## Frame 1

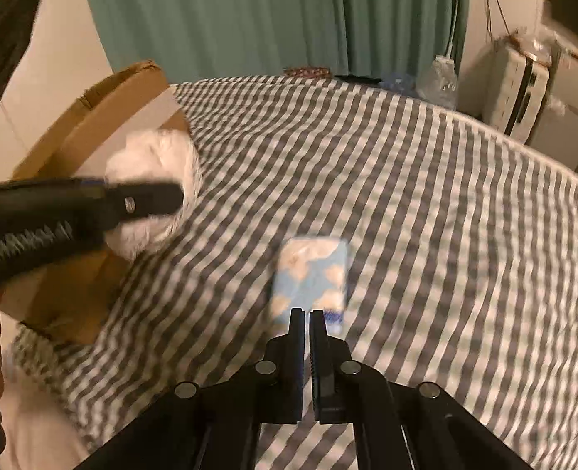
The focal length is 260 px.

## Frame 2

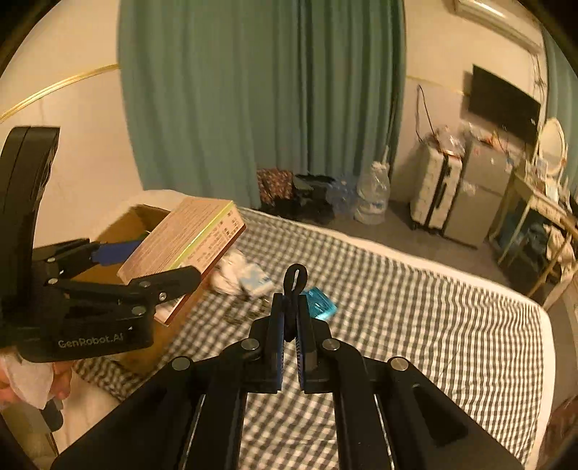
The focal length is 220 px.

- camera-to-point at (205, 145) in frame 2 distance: 97.1 cm
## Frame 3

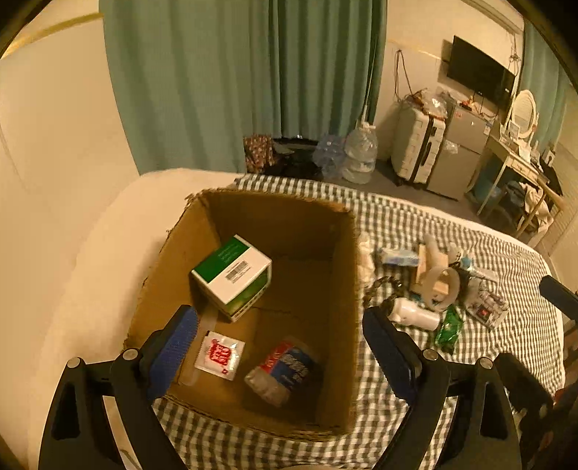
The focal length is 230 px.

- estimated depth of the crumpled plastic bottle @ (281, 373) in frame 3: 24.0 cm
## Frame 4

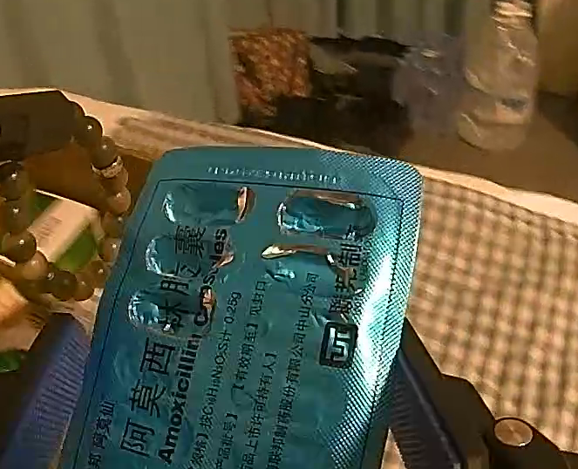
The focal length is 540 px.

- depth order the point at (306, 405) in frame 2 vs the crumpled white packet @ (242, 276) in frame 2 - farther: the crumpled white packet @ (242, 276) in frame 2
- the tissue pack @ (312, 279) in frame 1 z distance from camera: 17.9 cm
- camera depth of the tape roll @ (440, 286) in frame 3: 32.3 cm
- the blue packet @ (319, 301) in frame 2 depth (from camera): 38.7 cm
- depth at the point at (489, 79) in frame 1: 97.0 cm
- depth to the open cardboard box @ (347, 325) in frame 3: 21.2 cm
